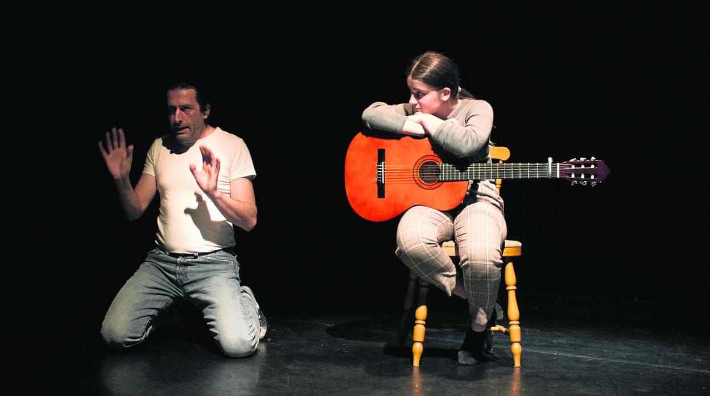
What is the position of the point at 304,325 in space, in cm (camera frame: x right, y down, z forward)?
(-25, 63, 369)

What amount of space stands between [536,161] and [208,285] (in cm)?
216

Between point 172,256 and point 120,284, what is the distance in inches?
63.1

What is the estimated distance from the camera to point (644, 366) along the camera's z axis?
2.92 meters

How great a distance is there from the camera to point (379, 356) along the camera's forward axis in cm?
306

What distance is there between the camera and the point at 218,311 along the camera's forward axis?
3.12 meters

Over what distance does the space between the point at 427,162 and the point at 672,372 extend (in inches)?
48.2

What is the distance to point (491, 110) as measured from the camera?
2.93 meters

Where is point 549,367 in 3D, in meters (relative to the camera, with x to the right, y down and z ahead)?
(0.75, 0.66, 2.90)

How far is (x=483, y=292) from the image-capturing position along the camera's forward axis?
2822 millimetres

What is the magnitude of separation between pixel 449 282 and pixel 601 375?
65cm

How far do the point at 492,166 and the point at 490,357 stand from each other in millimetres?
770

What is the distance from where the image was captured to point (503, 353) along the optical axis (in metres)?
3.12

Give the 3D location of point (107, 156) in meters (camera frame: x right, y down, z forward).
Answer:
(-1.05, -0.17, 3.16)

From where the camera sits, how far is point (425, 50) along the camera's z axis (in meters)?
4.66

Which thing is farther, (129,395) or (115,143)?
(115,143)

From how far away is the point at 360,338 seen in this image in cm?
341

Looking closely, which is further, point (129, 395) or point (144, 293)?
point (144, 293)

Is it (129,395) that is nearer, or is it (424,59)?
(129,395)

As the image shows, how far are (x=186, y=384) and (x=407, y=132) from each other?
1.26 meters

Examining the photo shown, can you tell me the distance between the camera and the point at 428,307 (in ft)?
13.9
